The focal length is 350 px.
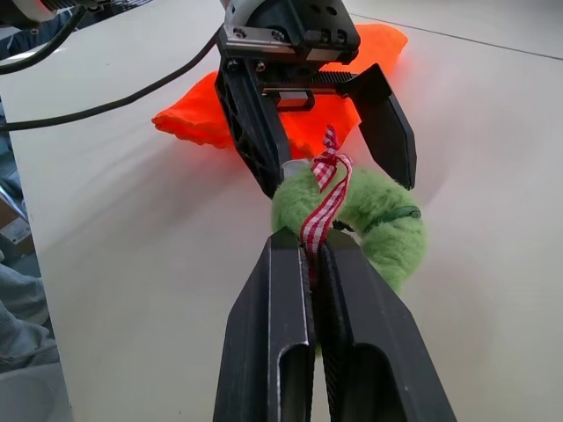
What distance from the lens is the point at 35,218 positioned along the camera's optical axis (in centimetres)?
26.8

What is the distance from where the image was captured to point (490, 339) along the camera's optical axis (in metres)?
0.143

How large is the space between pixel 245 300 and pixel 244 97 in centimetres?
10.6

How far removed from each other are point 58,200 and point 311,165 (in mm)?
251

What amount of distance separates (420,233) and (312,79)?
0.106 meters

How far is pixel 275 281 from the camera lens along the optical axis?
0.068 metres

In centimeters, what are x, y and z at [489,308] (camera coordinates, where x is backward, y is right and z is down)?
(-15.1, 9.4, 4.3)

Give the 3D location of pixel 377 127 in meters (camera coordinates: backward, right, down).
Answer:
(-0.191, 0.056, -0.046)

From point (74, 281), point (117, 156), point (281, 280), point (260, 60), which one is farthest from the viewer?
point (117, 156)

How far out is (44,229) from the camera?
0.256 meters

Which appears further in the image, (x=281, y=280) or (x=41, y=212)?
(x=41, y=212)

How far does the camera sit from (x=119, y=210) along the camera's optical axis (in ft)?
0.827

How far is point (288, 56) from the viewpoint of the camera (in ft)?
0.541

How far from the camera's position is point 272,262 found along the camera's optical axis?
0.072 metres

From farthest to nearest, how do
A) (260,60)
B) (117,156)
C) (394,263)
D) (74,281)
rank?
(117,156) → (74,281) → (260,60) → (394,263)

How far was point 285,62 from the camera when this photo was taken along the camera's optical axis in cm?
16.9

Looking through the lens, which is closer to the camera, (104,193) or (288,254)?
(288,254)

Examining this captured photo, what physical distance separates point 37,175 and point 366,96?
0.289 metres

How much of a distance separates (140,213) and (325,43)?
0.546 ft

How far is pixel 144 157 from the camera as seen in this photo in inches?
11.38

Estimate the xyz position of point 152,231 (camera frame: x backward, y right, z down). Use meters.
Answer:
(-0.230, -0.083, 0.014)

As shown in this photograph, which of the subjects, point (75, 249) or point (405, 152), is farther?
point (75, 249)

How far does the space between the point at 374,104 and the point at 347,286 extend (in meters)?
0.149
